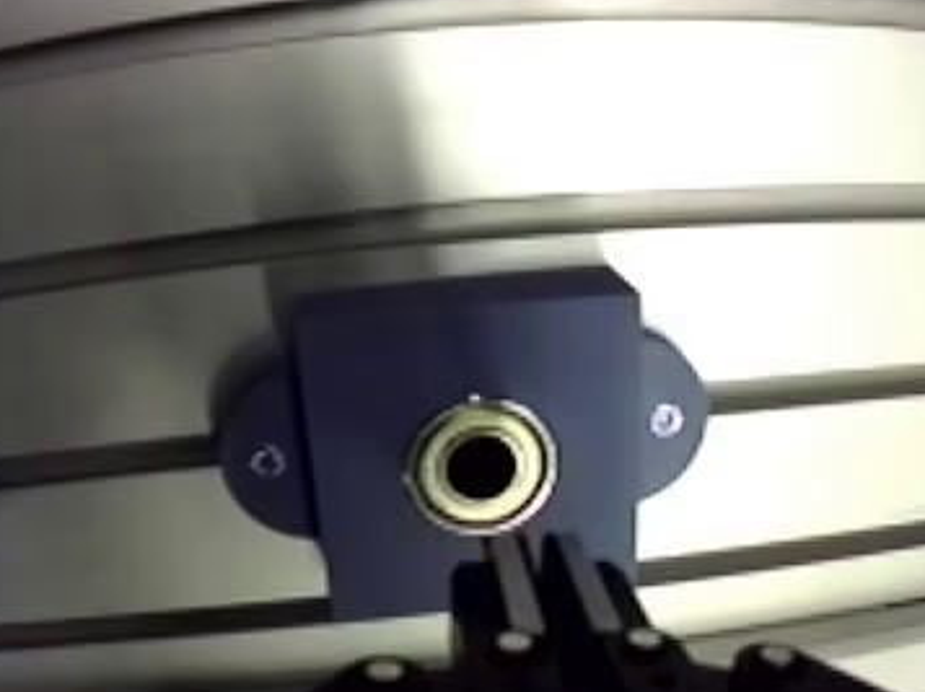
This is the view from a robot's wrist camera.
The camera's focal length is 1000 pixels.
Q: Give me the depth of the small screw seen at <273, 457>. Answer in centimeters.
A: Its depth is about 23.6cm.
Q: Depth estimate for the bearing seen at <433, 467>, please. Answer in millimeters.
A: Approximately 220mm.
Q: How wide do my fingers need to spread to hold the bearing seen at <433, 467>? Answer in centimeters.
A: I'd put it at 3.3cm.
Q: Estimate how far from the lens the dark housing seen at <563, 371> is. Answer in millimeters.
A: Maybe 212mm.
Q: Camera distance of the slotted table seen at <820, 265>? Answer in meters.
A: 0.227m from the camera.
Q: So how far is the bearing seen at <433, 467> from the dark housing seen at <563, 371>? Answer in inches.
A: About 1.4in, straight-line.
